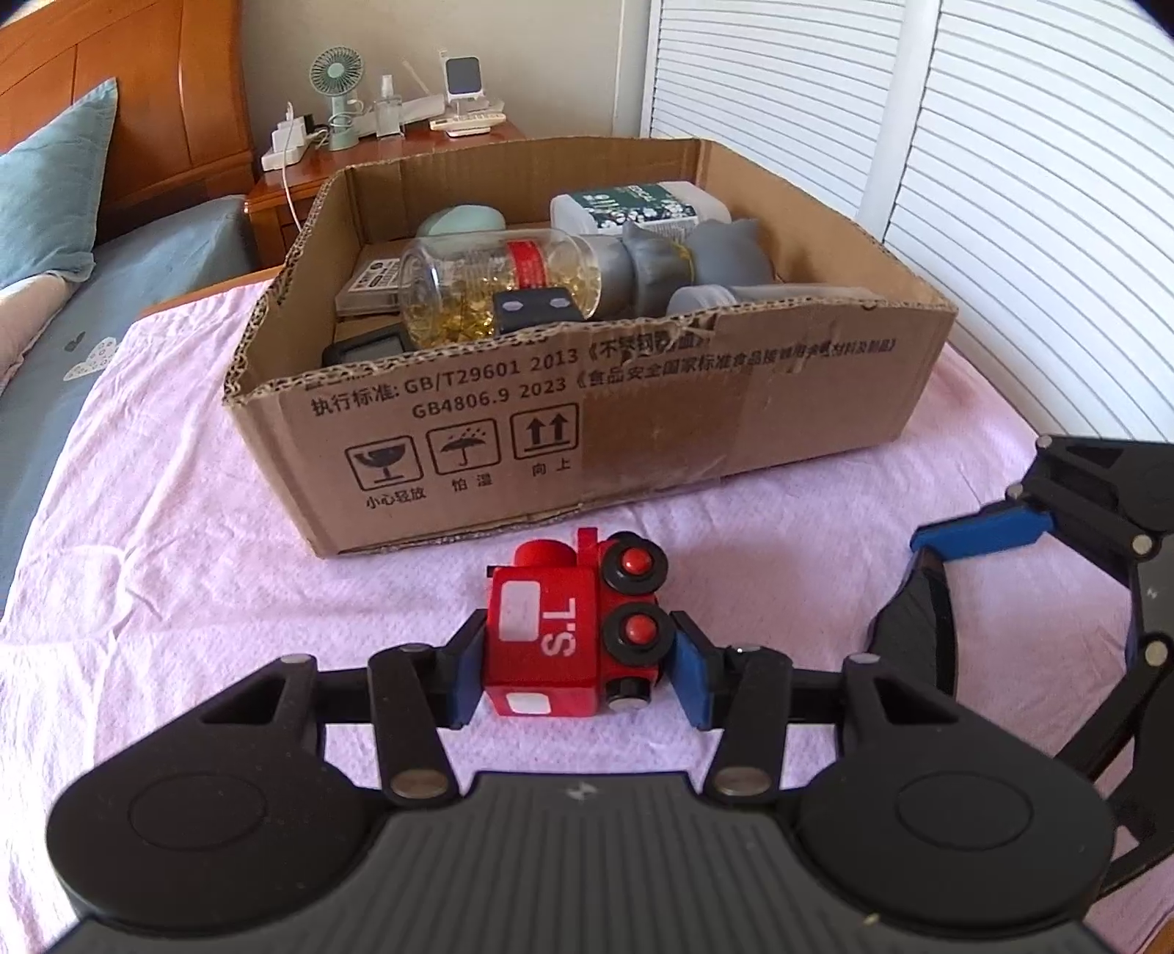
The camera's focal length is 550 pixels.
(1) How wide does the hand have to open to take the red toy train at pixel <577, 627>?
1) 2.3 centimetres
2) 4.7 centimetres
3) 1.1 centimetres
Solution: 2)
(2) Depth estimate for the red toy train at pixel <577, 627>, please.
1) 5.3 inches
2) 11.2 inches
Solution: 1)
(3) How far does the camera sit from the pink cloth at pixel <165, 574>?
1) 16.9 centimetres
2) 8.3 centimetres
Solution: 1)
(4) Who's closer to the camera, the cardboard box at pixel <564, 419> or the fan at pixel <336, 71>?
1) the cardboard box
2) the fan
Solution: 1)
